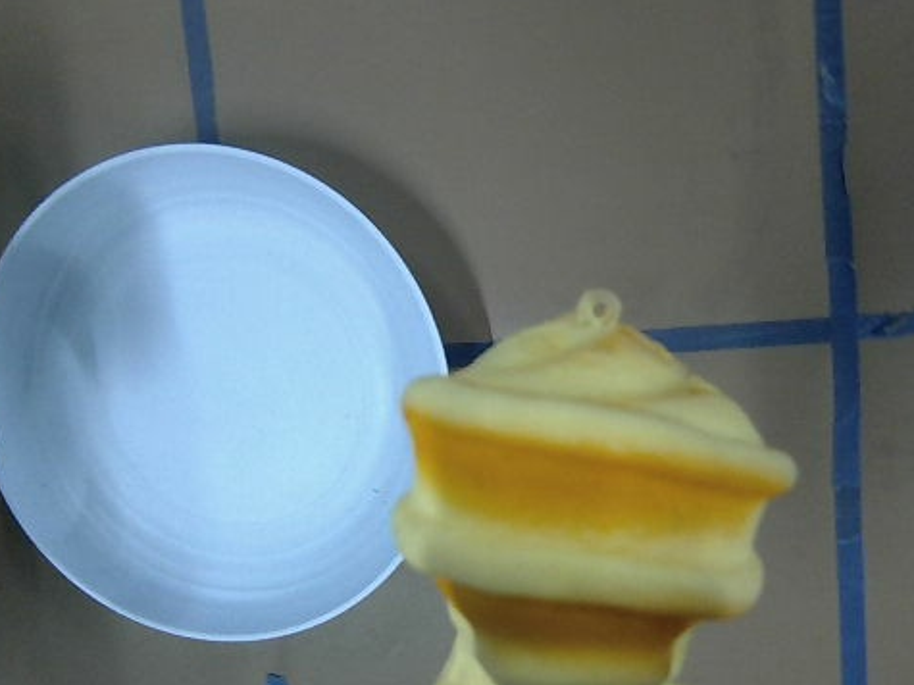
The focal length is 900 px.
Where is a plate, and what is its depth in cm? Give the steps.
Pixel: (204, 335)
Edges: (146, 625), (255, 154)
Size in pixels = √((255 − 146)² + (625 − 154)²) = 483 px
Actual size ≈ 19.8 cm
Distance = focal length × actual size ÷ size in pixels = 900 × 19.8 ÷ 483 = 36.9 cm
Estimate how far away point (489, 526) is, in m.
0.13
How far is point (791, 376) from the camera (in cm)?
34.9
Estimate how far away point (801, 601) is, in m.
0.36
